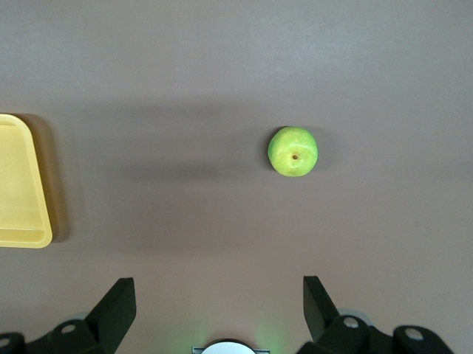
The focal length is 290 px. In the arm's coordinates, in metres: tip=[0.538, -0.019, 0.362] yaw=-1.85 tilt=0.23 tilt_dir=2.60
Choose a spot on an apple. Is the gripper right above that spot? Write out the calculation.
Apple: at (294, 151)
Going straight down, the gripper lands at: (242, 144)
Gap right in the image: about 0.083 m
Gap up in the image: about 0.003 m
Image right, in the arm's axes = (cos(yaw), sin(yaw)) = (cos(-1.85), sin(-1.85)) = (-0.276, -0.961)
Image up, in the arm's axes = (-sin(yaw), cos(yaw)) = (0.961, -0.276)
Move = gap right * image right + gap up * image up = 0.083 * (-0.276, -0.961) + 0.003 * (0.961, -0.276) = (-0.020, -0.081) m
Target = tip + move = (0.538, -0.019) + (-0.020, -0.081) = (0.518, -0.100) m
Distance to move = sqrt((-0.020)^2 + (-0.081)^2) = 0.083 m
Lined up (within 0.02 m)? 0.083 >= 0.02, so no
